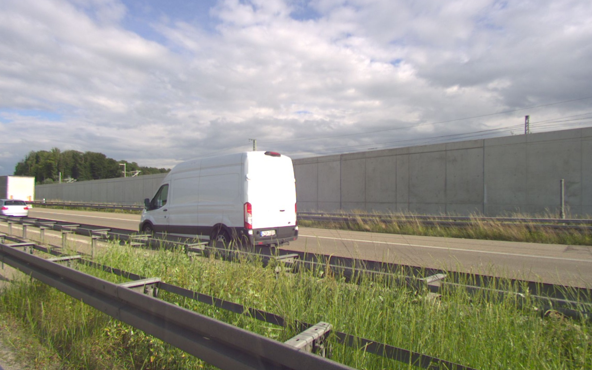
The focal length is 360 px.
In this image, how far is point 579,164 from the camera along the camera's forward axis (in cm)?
1946

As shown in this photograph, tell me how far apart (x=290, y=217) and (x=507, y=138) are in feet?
61.4

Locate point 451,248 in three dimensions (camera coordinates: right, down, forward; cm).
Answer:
(513, 203, 1219)

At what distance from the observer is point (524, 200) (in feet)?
68.6

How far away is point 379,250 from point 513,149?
17543mm

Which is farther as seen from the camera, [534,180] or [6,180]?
[6,180]

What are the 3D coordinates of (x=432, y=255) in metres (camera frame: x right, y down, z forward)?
(3.81, 1.93, 10.26)

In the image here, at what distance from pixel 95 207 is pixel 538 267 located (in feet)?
157

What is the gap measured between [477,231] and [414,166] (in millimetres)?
8793

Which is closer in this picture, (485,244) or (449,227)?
(485,244)

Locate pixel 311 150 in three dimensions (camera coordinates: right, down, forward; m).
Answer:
(0.33, -0.71, 7.70)

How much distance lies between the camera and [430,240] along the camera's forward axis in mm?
15011

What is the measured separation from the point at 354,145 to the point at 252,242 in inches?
129

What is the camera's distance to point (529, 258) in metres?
10.1

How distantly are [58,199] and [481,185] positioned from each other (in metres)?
66.0

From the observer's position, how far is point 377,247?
791 centimetres

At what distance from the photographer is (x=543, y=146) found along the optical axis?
67.0ft

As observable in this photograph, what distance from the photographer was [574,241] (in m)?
14.4

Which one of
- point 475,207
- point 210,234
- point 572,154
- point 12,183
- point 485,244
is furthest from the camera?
point 12,183

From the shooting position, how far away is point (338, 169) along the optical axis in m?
7.24

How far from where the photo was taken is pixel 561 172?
19892mm

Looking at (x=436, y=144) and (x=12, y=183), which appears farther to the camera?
(x=12, y=183)

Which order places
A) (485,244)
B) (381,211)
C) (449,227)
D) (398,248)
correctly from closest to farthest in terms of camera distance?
(381,211), (398,248), (485,244), (449,227)
